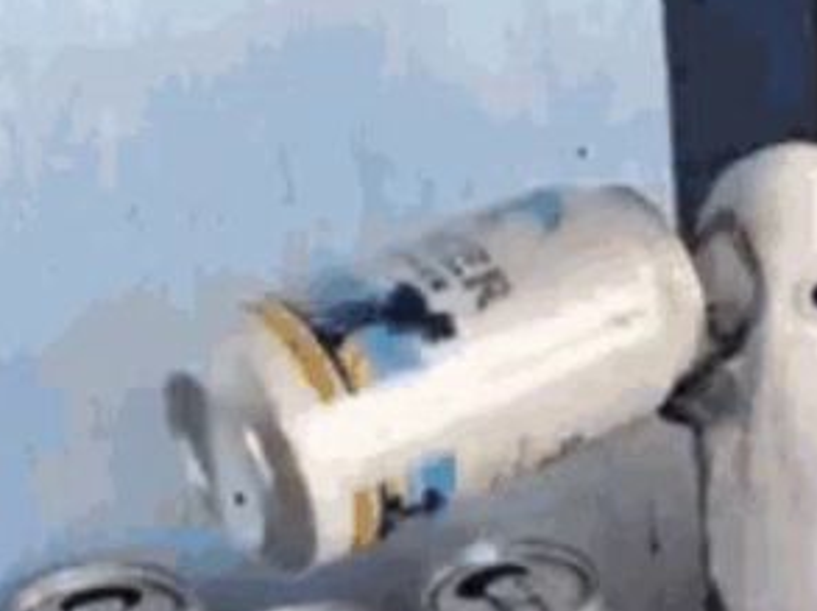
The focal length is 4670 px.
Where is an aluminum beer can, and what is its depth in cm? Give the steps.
Position in the image: (436, 369)
Edges: (196, 481), (687, 258)
Span in pixels = sqrt((687 - 196)^2 + (481 - 258)^2) = 539 px
True span: about 12.0 cm
Depth = focal length * true span / span in pixels = 4670 * 12.0 / 539 = 104.0 cm
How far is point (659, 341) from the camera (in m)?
1.060
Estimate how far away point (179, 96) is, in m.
1.085
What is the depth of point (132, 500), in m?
1.115
